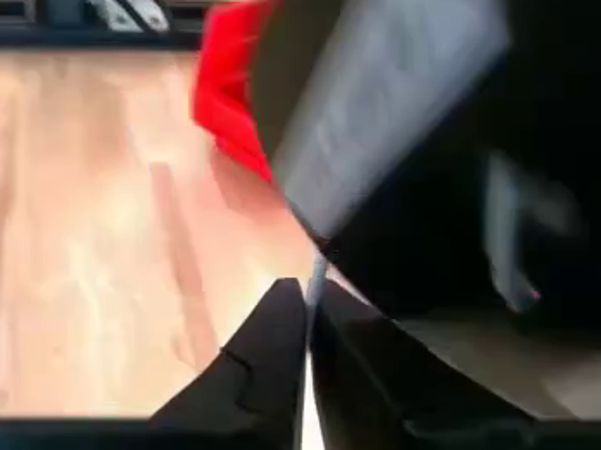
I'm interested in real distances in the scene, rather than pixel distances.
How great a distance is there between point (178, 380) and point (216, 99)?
0.17m

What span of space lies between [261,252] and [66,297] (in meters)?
0.10

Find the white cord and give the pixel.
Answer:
[313,276]

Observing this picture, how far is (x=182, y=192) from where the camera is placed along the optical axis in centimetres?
33.0

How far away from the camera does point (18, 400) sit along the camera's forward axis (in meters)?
0.23

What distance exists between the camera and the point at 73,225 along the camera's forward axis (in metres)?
0.29

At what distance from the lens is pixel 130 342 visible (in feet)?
0.84

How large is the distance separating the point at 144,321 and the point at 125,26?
0.885 feet

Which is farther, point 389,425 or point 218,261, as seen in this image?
point 218,261

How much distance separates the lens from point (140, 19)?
435 mm

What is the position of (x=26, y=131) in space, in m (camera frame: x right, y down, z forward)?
(-0.171, -0.058, 0.338)

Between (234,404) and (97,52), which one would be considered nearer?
(234,404)

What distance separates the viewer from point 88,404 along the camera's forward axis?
9.10 inches

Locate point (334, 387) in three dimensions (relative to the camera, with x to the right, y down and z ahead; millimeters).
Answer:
(5, 24, 85)

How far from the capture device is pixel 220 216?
32.3cm

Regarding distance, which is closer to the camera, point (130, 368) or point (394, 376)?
point (394, 376)

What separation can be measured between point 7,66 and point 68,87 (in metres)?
0.05

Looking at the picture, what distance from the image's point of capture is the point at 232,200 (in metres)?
0.33
